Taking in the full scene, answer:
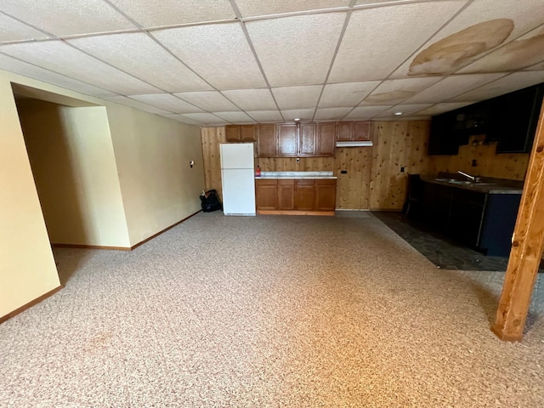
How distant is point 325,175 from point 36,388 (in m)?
5.42

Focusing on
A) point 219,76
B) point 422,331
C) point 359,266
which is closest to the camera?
point 422,331

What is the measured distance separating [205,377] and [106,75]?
2807 millimetres

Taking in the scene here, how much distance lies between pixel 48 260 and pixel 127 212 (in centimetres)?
116

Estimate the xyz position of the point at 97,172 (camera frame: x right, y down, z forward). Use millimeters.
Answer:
(-2592, -473, 3215)

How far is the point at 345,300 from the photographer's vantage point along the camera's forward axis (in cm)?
215

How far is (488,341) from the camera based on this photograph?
1647mm

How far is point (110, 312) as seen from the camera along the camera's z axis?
6.68 feet

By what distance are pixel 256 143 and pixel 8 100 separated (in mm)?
4017

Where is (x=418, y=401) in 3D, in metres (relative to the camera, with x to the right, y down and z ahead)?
(0.85, 1.14, 1.25)

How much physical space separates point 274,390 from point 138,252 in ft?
9.51

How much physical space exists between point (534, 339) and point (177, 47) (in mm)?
3519

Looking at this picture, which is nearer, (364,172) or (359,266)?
(359,266)

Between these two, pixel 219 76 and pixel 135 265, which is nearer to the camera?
pixel 219 76

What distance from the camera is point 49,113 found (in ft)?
10.2

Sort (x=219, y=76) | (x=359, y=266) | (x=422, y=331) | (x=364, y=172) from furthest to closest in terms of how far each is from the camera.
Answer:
(x=364, y=172), (x=359, y=266), (x=219, y=76), (x=422, y=331)

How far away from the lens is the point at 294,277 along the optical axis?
8.42 ft

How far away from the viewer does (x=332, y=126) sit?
5094 mm

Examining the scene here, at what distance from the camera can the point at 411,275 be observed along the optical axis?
2.54 metres

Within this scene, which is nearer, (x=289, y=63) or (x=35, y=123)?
(x=289, y=63)

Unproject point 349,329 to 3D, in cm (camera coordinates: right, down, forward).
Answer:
(64, 104, 179)

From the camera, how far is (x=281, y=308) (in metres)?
2.05

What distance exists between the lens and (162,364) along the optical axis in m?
1.51
